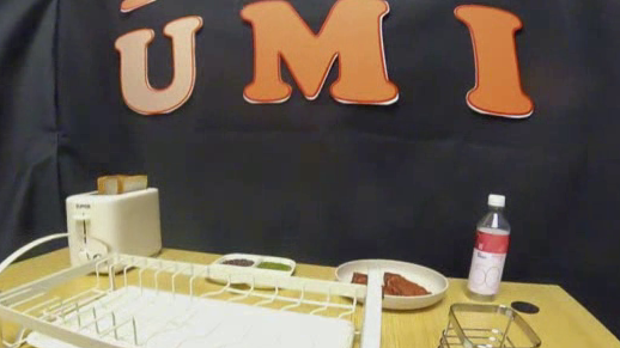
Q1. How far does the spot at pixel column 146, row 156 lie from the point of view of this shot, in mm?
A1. About 931 mm

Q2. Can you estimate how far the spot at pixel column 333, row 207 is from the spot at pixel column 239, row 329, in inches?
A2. About 17.6 in

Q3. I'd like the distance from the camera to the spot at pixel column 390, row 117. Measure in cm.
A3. About 80.7 cm

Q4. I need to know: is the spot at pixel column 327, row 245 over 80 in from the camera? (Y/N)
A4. N

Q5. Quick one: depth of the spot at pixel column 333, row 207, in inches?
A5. About 32.8 in

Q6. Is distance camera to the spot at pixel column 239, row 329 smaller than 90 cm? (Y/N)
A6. Y

